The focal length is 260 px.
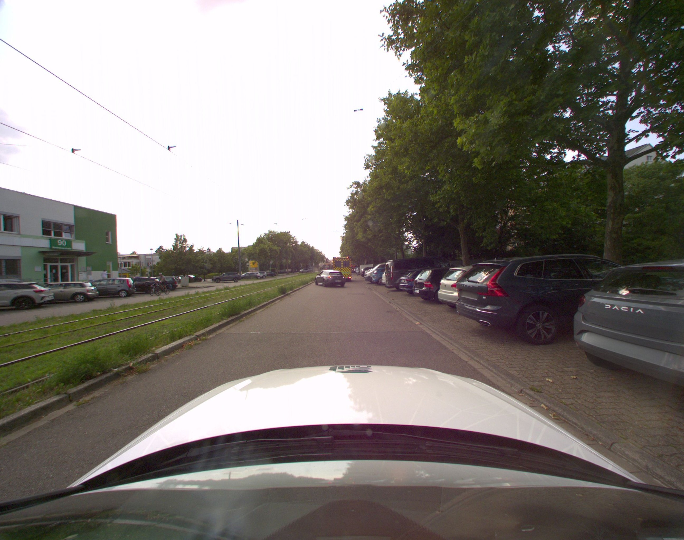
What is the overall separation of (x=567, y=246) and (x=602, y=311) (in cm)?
3044

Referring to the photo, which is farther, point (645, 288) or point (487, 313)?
point (487, 313)

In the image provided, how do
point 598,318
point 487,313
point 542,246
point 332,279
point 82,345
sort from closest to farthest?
point 598,318 → point 487,313 → point 82,345 → point 332,279 → point 542,246

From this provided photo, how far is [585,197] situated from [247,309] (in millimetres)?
17557

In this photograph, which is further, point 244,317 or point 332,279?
point 332,279

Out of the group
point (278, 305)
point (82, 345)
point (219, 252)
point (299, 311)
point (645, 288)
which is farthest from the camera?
point (219, 252)

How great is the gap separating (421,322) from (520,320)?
2802mm

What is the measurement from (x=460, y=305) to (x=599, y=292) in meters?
2.75

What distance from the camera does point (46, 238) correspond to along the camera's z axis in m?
25.3

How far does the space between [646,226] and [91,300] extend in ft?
116

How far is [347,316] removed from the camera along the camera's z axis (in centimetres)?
827

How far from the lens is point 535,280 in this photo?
192 inches

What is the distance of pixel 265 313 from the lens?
353 inches

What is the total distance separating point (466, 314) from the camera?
18.5ft

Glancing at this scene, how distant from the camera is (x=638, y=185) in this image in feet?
77.3

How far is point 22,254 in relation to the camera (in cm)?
2335

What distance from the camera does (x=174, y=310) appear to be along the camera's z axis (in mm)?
10307

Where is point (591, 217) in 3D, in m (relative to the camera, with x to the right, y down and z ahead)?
(15.33, -3.18, 16.04)

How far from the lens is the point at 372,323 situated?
7.27m

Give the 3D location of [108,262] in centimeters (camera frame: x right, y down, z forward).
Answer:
(-3004, -72, 3222)

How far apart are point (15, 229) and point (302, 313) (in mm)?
34701

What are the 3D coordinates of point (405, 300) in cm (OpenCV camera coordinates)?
(269, 145, 1169)

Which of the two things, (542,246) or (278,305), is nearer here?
(278,305)
